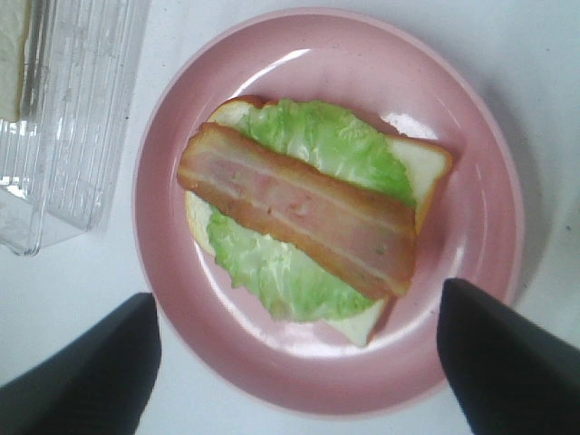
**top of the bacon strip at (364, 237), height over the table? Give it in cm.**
3.9

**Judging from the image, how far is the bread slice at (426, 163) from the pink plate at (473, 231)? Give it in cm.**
4.1

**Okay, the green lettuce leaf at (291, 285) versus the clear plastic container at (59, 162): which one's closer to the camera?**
green lettuce leaf

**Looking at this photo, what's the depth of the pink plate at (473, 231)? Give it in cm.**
21.7

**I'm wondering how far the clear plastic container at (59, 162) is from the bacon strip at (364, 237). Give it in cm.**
24.1

